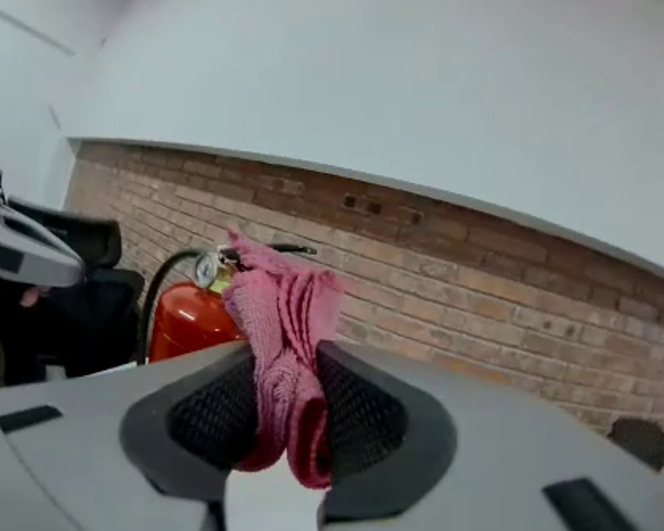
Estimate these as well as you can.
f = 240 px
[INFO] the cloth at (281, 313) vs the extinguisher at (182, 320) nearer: The cloth
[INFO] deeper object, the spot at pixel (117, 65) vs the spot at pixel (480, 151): The spot at pixel (117, 65)
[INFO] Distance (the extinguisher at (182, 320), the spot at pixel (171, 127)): 0.891 metres
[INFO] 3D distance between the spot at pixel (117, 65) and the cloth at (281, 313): 2.002 metres
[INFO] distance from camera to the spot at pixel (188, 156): 0.851 metres
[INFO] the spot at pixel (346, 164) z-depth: 0.550 metres
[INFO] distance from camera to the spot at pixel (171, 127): 0.693 metres
